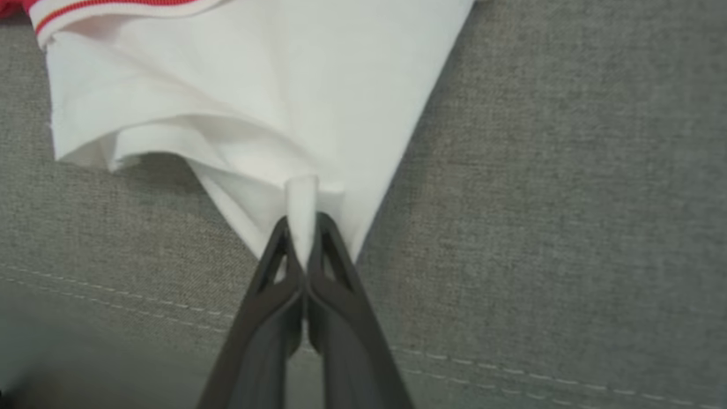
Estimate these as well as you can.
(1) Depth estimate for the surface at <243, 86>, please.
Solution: 12.4 centimetres.
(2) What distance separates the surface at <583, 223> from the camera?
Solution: 12.2 centimetres.
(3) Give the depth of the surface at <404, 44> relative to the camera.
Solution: 11.7 centimetres.
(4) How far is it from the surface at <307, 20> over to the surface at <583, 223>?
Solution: 9.1 centimetres.
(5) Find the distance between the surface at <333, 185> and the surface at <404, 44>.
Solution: 4.2 centimetres.
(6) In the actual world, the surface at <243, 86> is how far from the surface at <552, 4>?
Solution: 8.6 centimetres.
